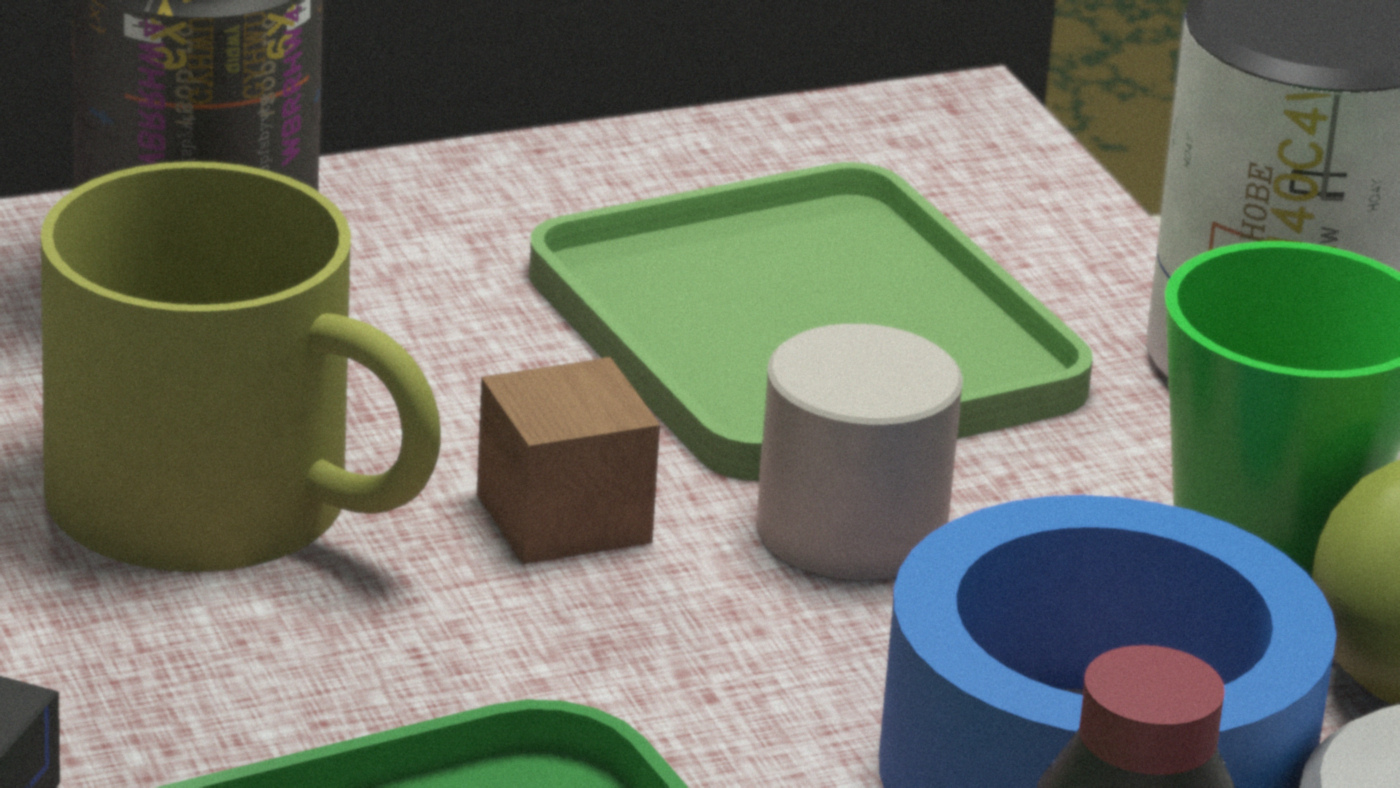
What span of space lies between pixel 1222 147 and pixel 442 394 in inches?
8.73

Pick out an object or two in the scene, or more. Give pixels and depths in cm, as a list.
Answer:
- mug [210, 386]: 121.7 cm
- cube [567, 460]: 124.6 cm

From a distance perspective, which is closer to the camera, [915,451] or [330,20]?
[915,451]

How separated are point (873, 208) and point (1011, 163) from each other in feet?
0.19

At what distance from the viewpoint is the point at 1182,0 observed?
3.66 metres

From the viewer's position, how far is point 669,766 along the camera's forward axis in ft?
3.79

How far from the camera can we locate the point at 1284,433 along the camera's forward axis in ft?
4.02

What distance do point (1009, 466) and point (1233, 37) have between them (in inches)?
5.10

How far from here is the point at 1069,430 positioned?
1331 mm

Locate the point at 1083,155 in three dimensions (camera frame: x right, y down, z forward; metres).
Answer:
(0.116, -0.072, 1.472)

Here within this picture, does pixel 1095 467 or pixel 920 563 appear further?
pixel 1095 467

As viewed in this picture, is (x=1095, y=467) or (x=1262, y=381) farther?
(x=1095, y=467)

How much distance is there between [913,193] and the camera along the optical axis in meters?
1.42

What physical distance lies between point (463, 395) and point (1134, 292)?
205 millimetres

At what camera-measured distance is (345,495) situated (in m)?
1.24

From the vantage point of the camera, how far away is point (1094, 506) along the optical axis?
1206mm

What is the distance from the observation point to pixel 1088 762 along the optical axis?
104.3 centimetres

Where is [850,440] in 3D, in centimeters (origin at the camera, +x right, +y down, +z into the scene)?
(3.8, 1.2, 123.7)
